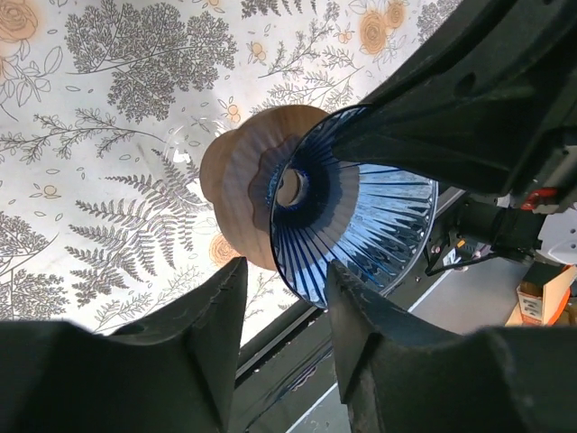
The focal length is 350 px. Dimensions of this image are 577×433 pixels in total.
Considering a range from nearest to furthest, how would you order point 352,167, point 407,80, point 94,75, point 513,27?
point 513,27
point 407,80
point 352,167
point 94,75

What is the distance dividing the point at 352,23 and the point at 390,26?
0.062m

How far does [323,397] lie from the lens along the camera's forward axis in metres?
0.493

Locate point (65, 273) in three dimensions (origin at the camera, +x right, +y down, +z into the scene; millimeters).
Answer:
(-180, 43, 279)

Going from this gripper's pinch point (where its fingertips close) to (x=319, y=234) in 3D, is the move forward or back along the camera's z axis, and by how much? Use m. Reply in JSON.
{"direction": "forward", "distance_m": 0.051}

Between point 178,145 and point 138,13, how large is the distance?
103 mm

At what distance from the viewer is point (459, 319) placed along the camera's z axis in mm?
668

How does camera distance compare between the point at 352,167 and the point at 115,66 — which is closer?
the point at 352,167

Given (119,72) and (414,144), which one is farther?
(119,72)

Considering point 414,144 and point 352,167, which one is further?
point 352,167

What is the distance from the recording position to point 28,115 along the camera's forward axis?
243mm

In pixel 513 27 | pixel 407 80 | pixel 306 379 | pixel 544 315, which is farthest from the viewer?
pixel 544 315

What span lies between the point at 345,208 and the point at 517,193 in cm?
8.6

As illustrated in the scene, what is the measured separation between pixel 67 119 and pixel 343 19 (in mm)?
283

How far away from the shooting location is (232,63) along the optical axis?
315 mm

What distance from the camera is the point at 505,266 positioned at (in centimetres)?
72.3

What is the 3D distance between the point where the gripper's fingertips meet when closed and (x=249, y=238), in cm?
4.8

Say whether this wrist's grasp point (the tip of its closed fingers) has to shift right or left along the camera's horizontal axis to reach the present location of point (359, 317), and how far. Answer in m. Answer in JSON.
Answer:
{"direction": "right", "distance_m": 0.019}

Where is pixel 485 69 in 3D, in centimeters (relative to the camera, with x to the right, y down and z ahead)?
(5.6, -4.3, 10.0)

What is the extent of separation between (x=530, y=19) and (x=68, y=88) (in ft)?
0.917

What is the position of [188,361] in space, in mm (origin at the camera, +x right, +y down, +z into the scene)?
(-18, 25, 62)

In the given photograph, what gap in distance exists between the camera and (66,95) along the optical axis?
252 millimetres

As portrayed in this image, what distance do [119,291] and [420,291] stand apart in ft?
1.466

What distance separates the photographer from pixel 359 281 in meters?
0.112

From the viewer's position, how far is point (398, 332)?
71 mm

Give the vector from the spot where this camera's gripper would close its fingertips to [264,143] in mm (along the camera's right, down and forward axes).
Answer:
(-11, -59, 35)

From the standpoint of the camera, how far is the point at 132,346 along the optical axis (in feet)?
0.139
